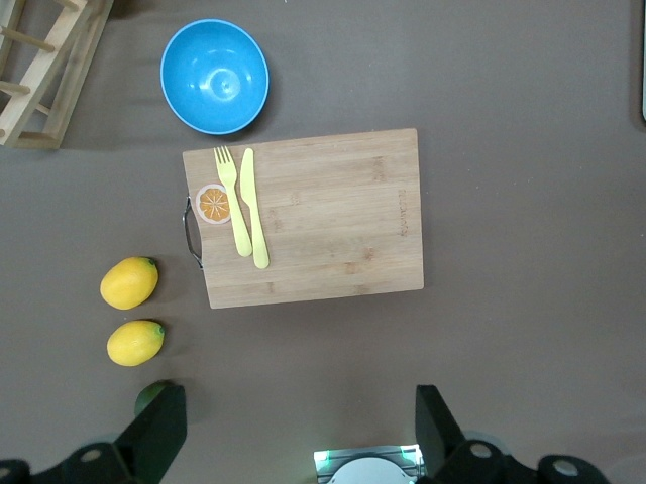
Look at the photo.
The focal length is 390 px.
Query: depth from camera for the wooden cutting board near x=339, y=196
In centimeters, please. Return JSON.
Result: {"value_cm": 56.1}
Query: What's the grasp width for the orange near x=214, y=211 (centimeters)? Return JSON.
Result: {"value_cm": 4.5}
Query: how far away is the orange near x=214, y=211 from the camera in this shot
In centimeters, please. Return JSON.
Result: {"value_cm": 56.0}
